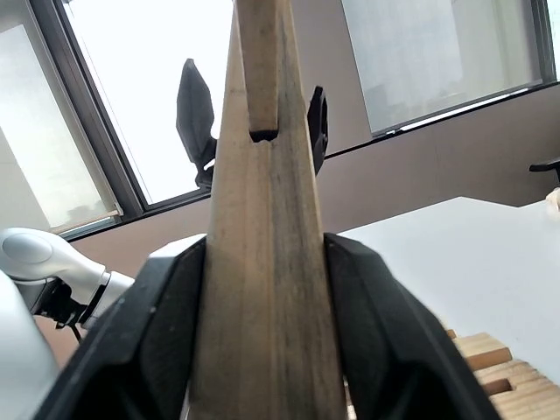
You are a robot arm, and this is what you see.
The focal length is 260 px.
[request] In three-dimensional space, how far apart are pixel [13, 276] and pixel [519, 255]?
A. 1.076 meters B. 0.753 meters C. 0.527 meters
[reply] B
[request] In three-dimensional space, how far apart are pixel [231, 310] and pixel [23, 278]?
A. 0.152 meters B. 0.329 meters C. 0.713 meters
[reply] B
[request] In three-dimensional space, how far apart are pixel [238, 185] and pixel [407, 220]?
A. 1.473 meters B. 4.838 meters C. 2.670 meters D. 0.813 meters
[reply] D
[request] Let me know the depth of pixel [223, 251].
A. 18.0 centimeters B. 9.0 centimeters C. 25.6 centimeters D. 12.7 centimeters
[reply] B
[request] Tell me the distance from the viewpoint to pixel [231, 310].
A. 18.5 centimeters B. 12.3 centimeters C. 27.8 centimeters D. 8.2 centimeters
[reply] D
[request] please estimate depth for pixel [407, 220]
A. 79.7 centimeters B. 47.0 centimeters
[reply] A
